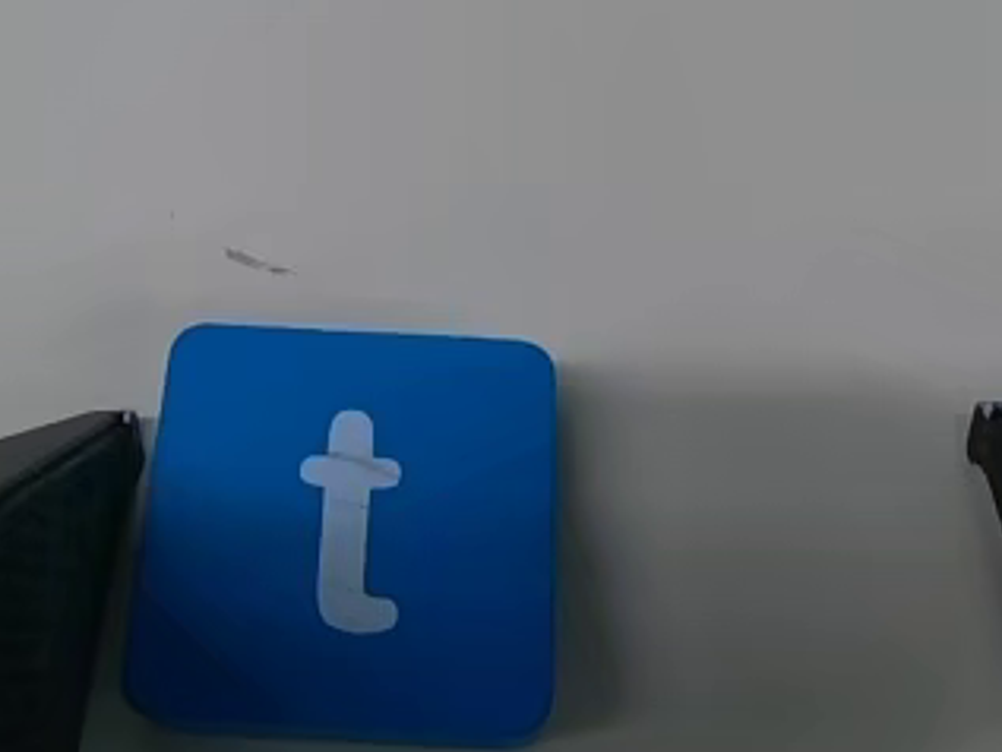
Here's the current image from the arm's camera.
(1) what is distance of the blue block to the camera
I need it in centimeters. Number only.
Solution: 10
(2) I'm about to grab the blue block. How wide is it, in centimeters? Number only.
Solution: 3
